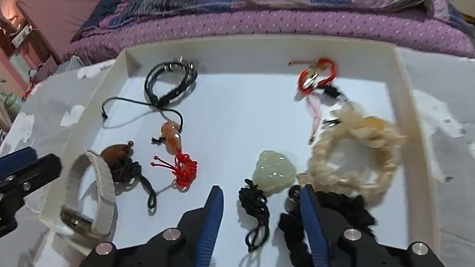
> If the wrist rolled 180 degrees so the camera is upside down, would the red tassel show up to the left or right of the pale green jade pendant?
Right
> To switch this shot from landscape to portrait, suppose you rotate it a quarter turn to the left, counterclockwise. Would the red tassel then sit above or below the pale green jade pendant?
Below
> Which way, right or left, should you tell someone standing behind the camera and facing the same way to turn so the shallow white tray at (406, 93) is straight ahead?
Right
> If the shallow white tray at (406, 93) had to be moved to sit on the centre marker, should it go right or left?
Left
